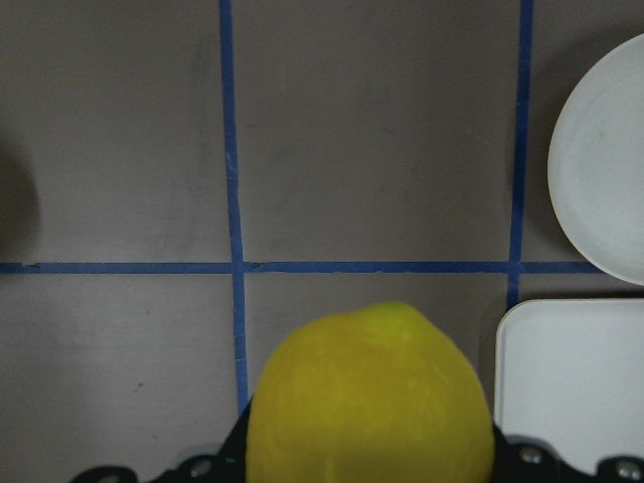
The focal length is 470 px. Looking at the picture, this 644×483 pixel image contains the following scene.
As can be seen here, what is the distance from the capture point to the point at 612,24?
1.195 feet

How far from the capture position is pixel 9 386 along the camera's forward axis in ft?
1.420

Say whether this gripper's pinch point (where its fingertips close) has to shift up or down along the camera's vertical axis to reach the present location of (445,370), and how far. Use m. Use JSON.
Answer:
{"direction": "up", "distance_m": 0.022}

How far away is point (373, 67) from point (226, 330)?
25.6 centimetres

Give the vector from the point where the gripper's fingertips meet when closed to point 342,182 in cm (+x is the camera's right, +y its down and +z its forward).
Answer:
(0.4, -10.7, 23.1)

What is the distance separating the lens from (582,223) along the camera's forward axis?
0.383 metres

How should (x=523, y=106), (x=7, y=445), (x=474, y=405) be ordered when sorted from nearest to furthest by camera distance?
(x=474, y=405)
(x=523, y=106)
(x=7, y=445)

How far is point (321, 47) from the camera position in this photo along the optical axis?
373 millimetres

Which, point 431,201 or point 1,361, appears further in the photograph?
point 1,361

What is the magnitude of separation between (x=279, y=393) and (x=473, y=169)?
31.1 cm

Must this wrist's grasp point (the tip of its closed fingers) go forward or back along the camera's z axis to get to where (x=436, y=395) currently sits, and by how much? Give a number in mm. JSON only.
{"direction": "back", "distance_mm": 39}

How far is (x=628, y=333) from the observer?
0.405 metres

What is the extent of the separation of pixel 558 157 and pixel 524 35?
100 mm

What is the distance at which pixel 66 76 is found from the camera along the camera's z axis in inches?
15.05

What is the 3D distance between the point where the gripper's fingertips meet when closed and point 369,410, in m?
0.045

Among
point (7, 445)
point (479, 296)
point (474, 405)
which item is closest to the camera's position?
point (474, 405)

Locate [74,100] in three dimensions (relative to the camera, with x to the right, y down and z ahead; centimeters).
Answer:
(-20.6, -11.7, 38.5)

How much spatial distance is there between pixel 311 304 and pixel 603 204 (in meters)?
0.257

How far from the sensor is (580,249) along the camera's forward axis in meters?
0.369

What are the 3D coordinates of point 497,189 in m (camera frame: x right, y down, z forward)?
(0.144, -0.043, 0.389)

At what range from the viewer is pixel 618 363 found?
0.410 meters

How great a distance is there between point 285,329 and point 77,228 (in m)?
0.200

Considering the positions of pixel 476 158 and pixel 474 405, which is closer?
pixel 474 405

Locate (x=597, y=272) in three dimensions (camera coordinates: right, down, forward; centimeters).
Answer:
(23.3, 2.6, 39.9)

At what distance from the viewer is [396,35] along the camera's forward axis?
370 millimetres

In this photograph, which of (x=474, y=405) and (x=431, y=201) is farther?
(x=431, y=201)

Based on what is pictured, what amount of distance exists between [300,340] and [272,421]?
0.027 m
